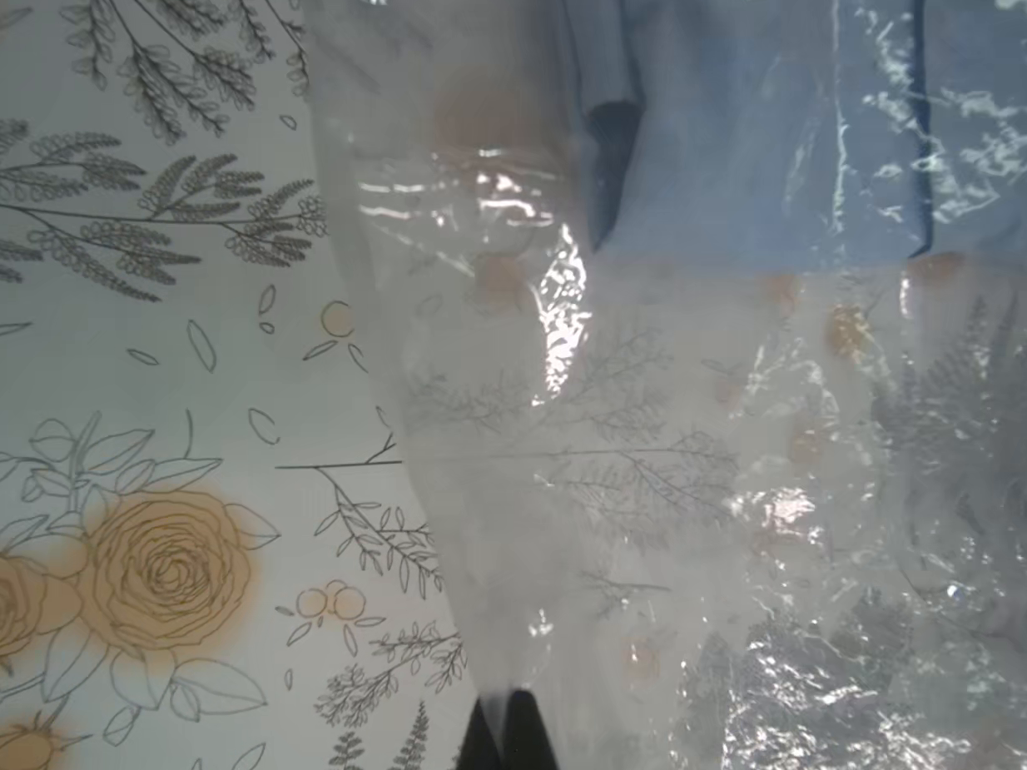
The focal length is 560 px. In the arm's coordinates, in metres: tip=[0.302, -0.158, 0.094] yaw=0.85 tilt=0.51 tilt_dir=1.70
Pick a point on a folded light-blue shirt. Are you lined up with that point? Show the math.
Folded light-blue shirt: at (812, 119)
Spot straight below the gripper: (406, 556)
Offset right in the picture ≈ 0.104 m
Offset up in the picture ≈ 0.115 m
Picture right, in the arm's axes = (cos(yaw), sin(yaw)) = (cos(0.85), sin(0.85)) = (0.660, 0.751)
Picture up, in the arm's axes = (-sin(yaw), cos(yaw)) = (-0.751, 0.660)
Move = offset right * picture right + offset up * picture up = 0.104 * (0.660, 0.751) + 0.115 * (-0.751, 0.660) = (-0.018, 0.154) m
New position = tip + move = (0.302, -0.158) + (-0.018, 0.154) = (0.284, -0.004) m
Length of the move = sqrt((-0.018)^2 + 0.154^2) = 0.155 m
Lined up (within 0.02 m)? 0.155 >= 0.02, so no
